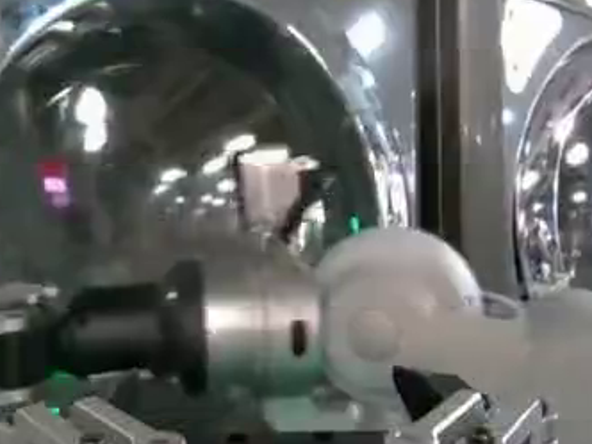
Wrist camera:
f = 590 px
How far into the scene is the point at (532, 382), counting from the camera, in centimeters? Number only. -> 25.8
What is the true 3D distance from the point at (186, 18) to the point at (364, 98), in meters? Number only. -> 0.196
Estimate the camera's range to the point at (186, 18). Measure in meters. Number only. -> 0.503
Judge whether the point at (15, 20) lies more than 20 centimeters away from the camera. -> yes
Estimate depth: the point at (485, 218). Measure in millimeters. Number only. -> 729
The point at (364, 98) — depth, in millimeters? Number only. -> 601
